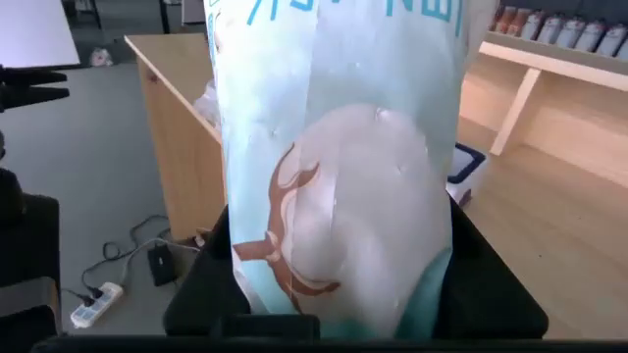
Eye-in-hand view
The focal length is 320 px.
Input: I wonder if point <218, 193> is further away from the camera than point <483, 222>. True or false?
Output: True.
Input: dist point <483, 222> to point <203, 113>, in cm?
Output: Going straight from point <483, 222> to point <203, 113> covers 44.2 centimetres.
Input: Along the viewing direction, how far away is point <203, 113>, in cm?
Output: The distance from the camera to point <203, 113> is 46.8 centimetres.
